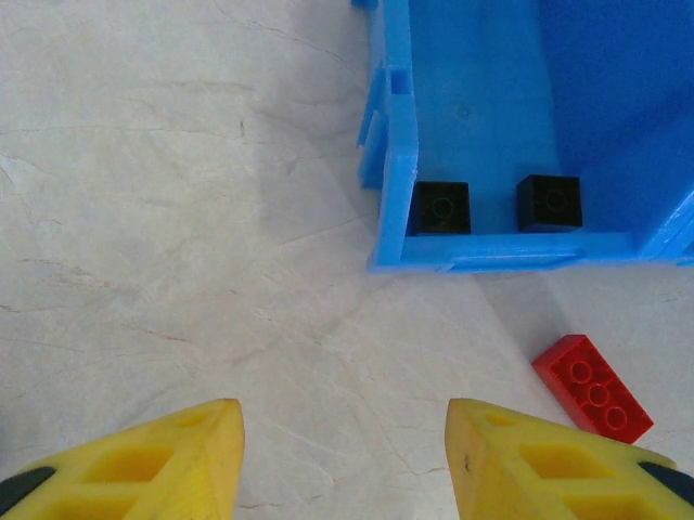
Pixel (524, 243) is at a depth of 22.4 centimetres.
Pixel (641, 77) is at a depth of 22.2 centimetres.
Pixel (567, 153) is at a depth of 28.2 centimetres.
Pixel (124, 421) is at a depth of 24.4 centimetres.
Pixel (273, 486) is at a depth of 24.4 centimetres.
